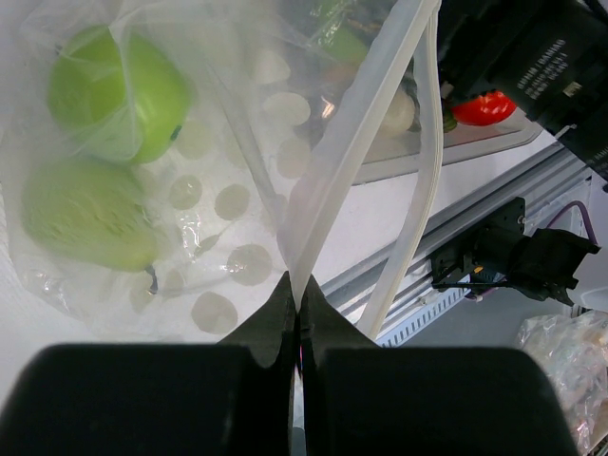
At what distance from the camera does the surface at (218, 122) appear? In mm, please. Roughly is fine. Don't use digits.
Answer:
Three hundred seventeen millimetres
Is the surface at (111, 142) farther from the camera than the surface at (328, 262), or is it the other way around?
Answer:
The surface at (328, 262)
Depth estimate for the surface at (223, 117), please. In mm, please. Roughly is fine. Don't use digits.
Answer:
Three hundred eighteen millimetres
